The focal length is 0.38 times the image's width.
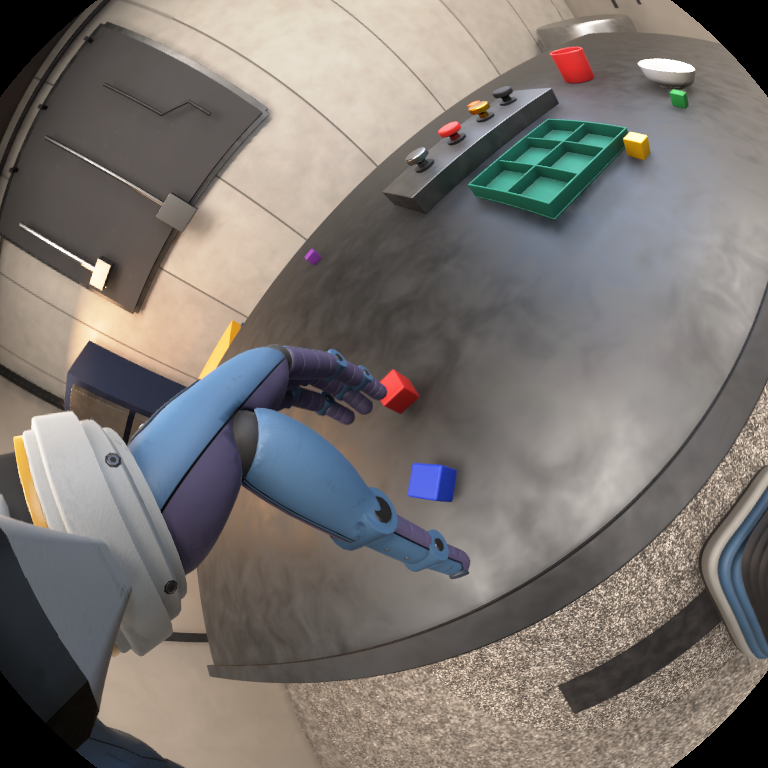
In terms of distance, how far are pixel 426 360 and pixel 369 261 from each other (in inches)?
10.19

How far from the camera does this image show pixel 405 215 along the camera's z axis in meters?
0.454

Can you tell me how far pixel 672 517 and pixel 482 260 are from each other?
303 mm

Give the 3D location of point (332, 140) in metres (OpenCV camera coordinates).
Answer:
(-0.274, -1.298, 1.139)

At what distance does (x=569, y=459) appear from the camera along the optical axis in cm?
17.1

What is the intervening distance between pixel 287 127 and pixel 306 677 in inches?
74.02

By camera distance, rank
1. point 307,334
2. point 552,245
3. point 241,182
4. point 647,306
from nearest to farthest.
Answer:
1. point 647,306
2. point 552,245
3. point 307,334
4. point 241,182

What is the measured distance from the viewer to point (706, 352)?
114 millimetres

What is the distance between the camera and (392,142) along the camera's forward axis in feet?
4.072

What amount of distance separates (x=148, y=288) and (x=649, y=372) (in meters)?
1.948

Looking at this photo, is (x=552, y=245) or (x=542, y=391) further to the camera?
(x=552, y=245)

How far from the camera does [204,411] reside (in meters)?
0.071

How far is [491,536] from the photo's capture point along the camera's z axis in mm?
186

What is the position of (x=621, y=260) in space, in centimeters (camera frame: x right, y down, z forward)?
(21.6, -11.2, 18.3)

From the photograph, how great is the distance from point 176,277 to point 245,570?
5.276ft

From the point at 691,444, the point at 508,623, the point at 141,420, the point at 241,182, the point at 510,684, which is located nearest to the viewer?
the point at 691,444

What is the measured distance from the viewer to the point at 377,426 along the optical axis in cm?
30.6

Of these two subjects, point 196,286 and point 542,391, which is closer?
point 542,391

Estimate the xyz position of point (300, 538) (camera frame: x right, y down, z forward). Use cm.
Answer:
(-10.5, 19.4, 31.7)

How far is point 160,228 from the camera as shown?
102.7 centimetres

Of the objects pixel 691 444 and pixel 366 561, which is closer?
pixel 691 444

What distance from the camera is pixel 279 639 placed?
26.7 centimetres

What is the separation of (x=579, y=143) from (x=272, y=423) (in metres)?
0.462
